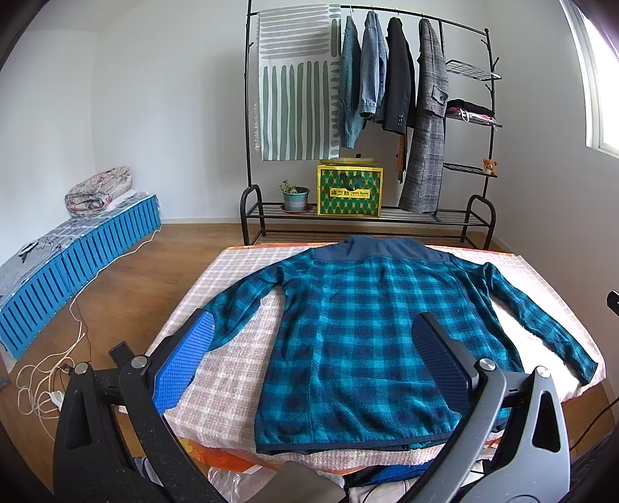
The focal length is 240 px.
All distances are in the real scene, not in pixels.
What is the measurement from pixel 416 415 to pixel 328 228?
4.694 ft

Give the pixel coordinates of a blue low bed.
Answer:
(77,255)

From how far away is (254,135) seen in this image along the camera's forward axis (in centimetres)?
121.6

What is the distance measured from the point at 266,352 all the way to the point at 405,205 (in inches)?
37.43

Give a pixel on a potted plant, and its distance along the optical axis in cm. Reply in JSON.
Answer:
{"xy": [295, 197], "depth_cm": 129.6}

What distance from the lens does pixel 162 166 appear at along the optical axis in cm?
169.3

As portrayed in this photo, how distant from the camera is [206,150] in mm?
1627

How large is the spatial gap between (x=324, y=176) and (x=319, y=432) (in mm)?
1121

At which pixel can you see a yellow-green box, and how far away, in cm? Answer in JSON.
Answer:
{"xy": [349, 191], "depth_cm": 119.8}

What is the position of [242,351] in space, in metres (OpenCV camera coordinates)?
(-0.141, 0.218, 0.447)

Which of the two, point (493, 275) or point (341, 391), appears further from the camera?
point (493, 275)

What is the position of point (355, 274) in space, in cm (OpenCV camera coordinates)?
(11.8, 7.6, 62.6)

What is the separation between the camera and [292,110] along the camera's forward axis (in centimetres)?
110.5

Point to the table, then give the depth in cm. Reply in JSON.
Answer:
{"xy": [226, 384], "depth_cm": 37.2}

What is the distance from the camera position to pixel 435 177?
1064 mm

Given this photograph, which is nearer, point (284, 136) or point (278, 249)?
point (278, 249)

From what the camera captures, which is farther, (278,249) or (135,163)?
(135,163)

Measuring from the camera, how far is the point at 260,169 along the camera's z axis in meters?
1.601

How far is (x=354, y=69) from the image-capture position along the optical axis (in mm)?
817

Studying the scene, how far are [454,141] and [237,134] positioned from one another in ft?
5.166

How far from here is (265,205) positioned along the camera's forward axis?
1537 millimetres

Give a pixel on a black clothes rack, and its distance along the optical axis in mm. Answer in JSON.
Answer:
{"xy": [374, 218], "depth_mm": 1250}
